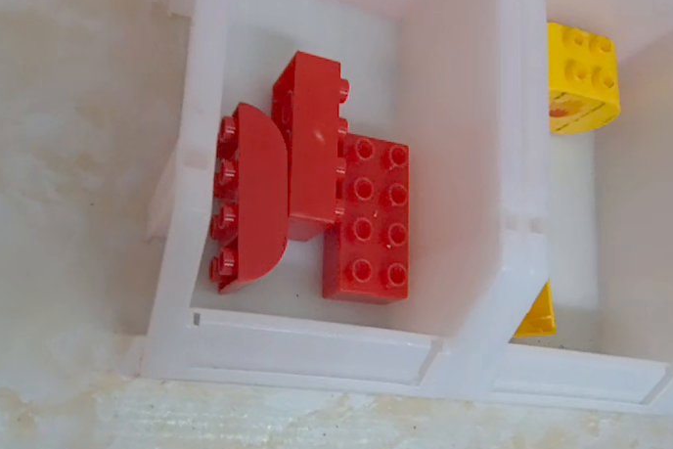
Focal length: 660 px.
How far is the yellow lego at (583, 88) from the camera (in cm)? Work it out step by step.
Physical size ≈ 4.7 cm
Edge pixels: (582, 30), (585, 131)
Size in the image = √((585 − 582)² + (131 − 30)²) = 101 px
Depth = focal length × physical size / size in the image = 660 × 4.7 / 101 = 30.7 cm
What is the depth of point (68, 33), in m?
0.260
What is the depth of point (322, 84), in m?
0.262
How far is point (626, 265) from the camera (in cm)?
32.9
